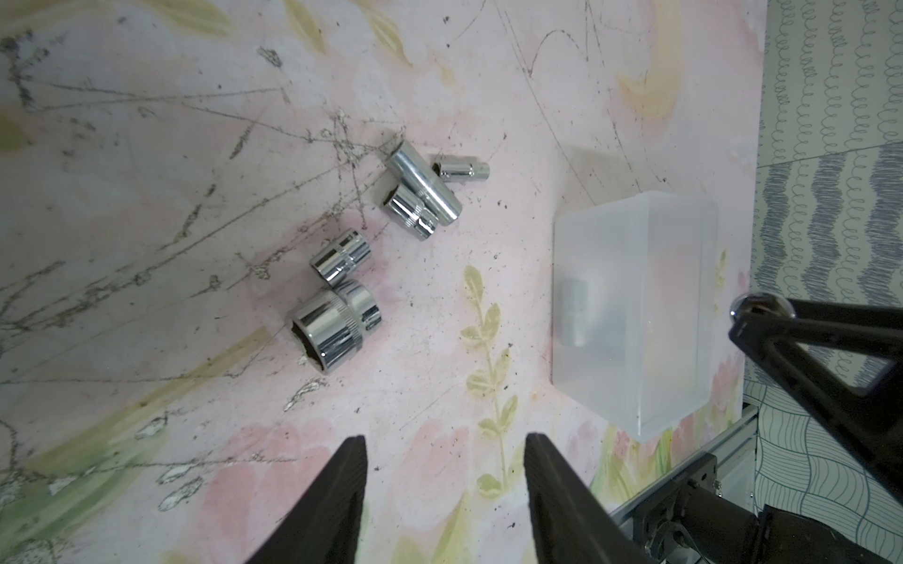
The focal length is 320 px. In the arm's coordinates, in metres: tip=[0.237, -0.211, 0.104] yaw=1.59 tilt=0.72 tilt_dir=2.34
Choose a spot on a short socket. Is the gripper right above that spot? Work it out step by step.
Short socket: at (346, 251)
Spot straight below the gripper: (355, 375)
Gap right in the image ≈ -0.010 m
Gap up in the image ≈ 0.060 m
Image right, in the arm's axes = (cos(yaw), sin(yaw)) = (cos(1.59), sin(1.59)) = (-0.019, 1.000)
Image up, in the arm's axes = (-sin(yaw), cos(yaw)) = (-1.000, -0.019)
Move = gap right · image right + gap up · image up = -0.010 · (-0.019, 1.000) + 0.060 · (-1.000, -0.019) = (-0.060, -0.011) m
Goal = tip + move = (0.237, -0.211) + (-0.060, -0.011) = (0.177, -0.222) m
Length of the move = √((-0.060)² + (-0.011)²) = 0.061 m
Lined up (within 0.02 m)? 0.061 ≥ 0.02, so no
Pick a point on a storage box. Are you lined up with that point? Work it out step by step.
Storage box: at (635, 247)
Spot straight below the gripper: (355, 375)
Gap right in the image ≈ 0.150 m
Gap up in the image ≈ 0.065 m
Image right, in the arm's axes = (cos(yaw), sin(yaw)) = (cos(1.59), sin(1.59)) = (-0.019, 1.000)
Image up, in the arm's axes = (-sin(yaw), cos(yaw)) = (-1.000, -0.019)
Move = gap right · image right + gap up · image up = 0.150 · (-0.019, 1.000) + 0.065 · (-1.000, -0.019) = (-0.068, 0.149) m
Goal = tip + move = (0.237, -0.211) + (-0.068, 0.149) = (0.169, -0.062) m
Length of the move = √((-0.068)² + 0.149²) = 0.164 m
Lined up (within 0.02 m)? 0.164 ≥ 0.02, so no
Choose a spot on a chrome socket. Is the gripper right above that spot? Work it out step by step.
Chrome socket: at (456, 169)
Spot straight below the gripper: (355, 375)
Gap right in the image ≈ 0.056 m
Gap up in the image ≈ 0.108 m
Image right, in the arm's axes = (cos(yaw), sin(yaw)) = (cos(1.59), sin(1.59)) = (-0.019, 1.000)
Image up, in the arm's axes = (-sin(yaw), cos(yaw)) = (-1.000, -0.019)
Move = gap right · image right + gap up · image up = 0.056 · (-0.019, 1.000) + 0.108 · (-1.000, -0.019) = (-0.109, 0.054) m
Goal = tip + move = (0.237, -0.211) + (-0.109, 0.054) = (0.128, -0.157) m
Length of the move = √((-0.109)² + 0.054²) = 0.122 m
Lined up (within 0.02 m)? 0.122 ≥ 0.02, so no
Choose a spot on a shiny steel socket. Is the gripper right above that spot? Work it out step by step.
Shiny steel socket: at (406, 163)
Spot straight below the gripper: (355, 375)
Gap right in the image ≈ 0.020 m
Gap up in the image ≈ 0.104 m
Image right, in the arm's axes = (cos(yaw), sin(yaw)) = (cos(1.59), sin(1.59)) = (-0.019, 1.000)
Image up, in the arm's axes = (-sin(yaw), cos(yaw)) = (-1.000, -0.019)
Move = gap right · image right + gap up · image up = 0.020 · (-0.019, 1.000) + 0.104 · (-1.000, -0.019) = (-0.104, 0.018) m
Goal = tip + move = (0.237, -0.211) + (-0.104, 0.018) = (0.133, -0.193) m
Length of the move = √((-0.104)² + 0.018²) = 0.106 m
Lined up (within 0.02 m)? 0.106 ≥ 0.02, so no
